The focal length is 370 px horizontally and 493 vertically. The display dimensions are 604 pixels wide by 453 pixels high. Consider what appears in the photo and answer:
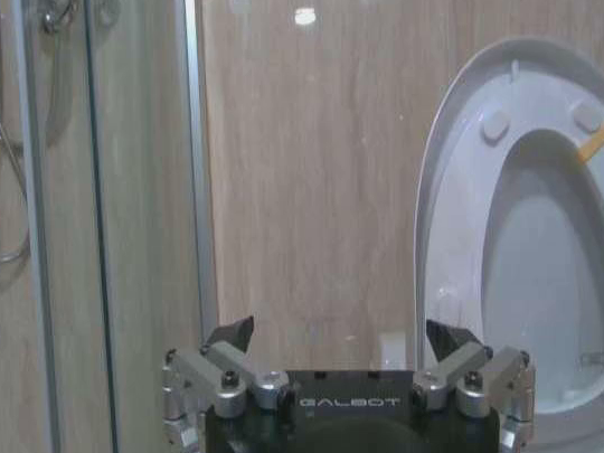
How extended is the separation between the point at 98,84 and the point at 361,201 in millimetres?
557

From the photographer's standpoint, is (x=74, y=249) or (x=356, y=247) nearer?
(x=74, y=249)

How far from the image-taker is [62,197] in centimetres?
46.7

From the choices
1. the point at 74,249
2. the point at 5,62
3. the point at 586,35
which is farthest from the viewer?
the point at 5,62

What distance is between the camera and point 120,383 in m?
0.602

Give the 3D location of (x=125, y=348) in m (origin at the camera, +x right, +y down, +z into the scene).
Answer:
(-0.287, 0.149, 0.614)

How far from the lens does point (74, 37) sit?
19.55 inches

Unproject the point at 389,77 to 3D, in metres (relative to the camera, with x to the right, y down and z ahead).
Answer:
(0.213, -0.272, 0.861)

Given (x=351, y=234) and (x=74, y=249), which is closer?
(x=74, y=249)

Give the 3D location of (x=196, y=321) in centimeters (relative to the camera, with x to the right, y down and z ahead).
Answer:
(-24.7, 16.7, 87.2)

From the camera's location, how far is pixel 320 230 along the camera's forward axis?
0.870 m

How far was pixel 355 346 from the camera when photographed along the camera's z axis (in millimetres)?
864

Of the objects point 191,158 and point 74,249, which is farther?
point 191,158

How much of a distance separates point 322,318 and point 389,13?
0.574 metres

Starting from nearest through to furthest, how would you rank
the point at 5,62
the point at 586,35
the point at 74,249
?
the point at 74,249, the point at 586,35, the point at 5,62

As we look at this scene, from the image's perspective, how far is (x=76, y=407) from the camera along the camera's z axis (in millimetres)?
501

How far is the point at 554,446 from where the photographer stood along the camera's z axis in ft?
1.567

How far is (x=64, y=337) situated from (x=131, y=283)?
6.17 inches

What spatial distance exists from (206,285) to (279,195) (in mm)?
238

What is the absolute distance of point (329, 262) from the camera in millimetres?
866

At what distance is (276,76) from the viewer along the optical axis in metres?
0.887

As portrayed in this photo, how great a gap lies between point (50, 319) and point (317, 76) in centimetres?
65.1

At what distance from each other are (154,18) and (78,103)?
0.277 m
